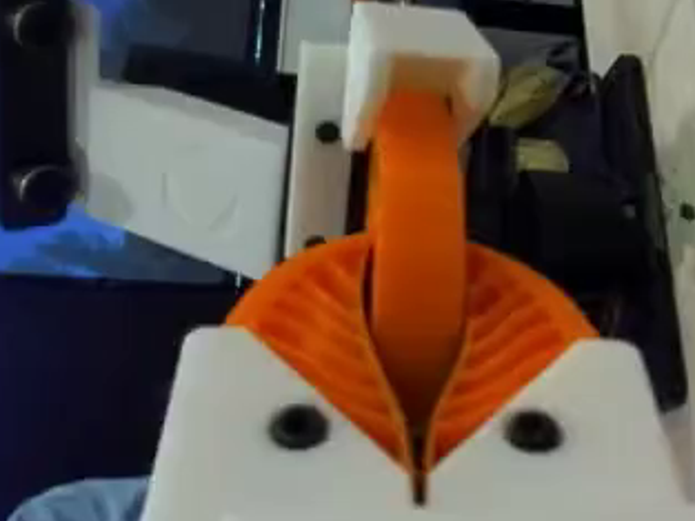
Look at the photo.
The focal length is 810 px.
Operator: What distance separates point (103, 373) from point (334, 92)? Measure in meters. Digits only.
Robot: 1.70
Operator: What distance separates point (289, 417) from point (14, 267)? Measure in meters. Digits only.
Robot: 2.23
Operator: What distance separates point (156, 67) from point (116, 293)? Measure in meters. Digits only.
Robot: 1.65
